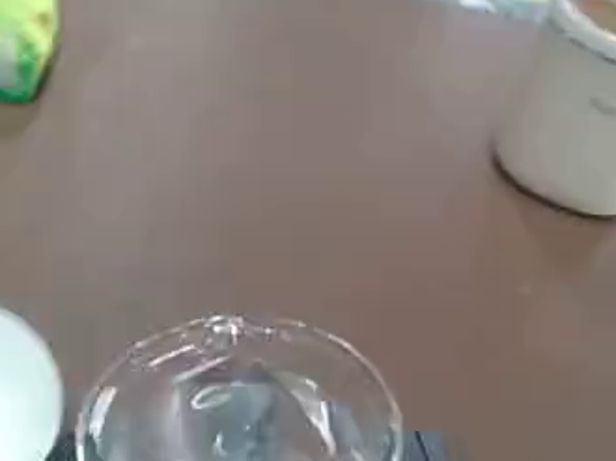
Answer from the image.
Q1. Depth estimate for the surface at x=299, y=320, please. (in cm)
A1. The image puts the surface at x=299, y=320 at a depth of 40.6 cm.

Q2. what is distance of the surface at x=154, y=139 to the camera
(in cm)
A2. The surface at x=154, y=139 is at a depth of 49.4 cm.

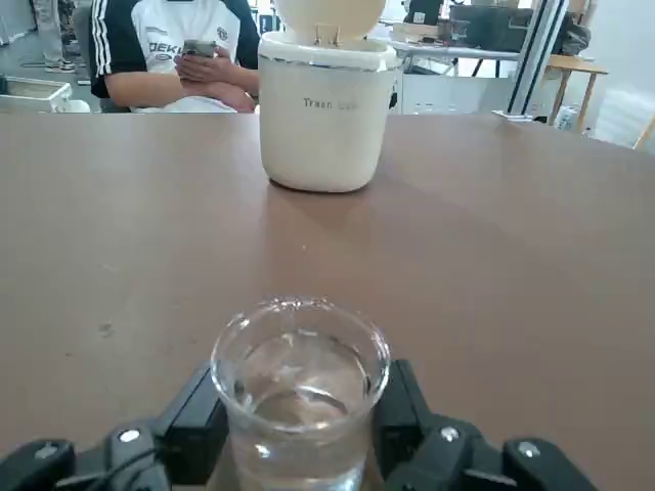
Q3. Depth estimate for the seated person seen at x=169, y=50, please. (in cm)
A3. The image puts the seated person seen at x=169, y=50 at a depth of 107.8 cm.

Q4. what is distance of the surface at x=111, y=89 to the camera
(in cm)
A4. The surface at x=111, y=89 is at a depth of 103.2 cm.

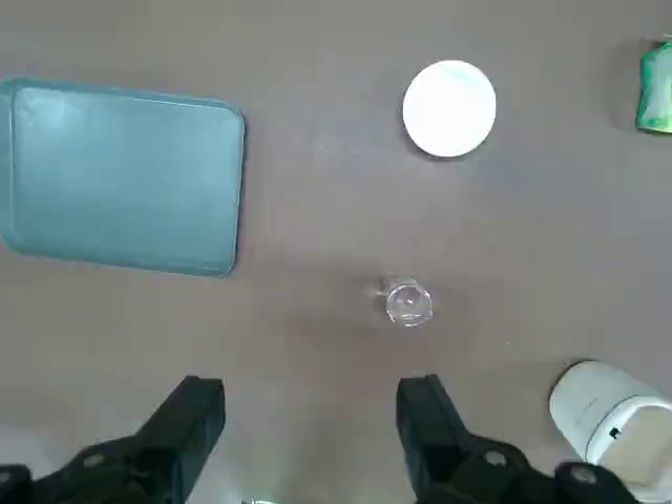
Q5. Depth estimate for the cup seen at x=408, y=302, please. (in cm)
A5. The image puts the cup seen at x=408, y=302 at a depth of 61.1 cm.

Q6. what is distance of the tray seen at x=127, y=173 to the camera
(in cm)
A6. The tray seen at x=127, y=173 is at a depth of 58.3 cm.

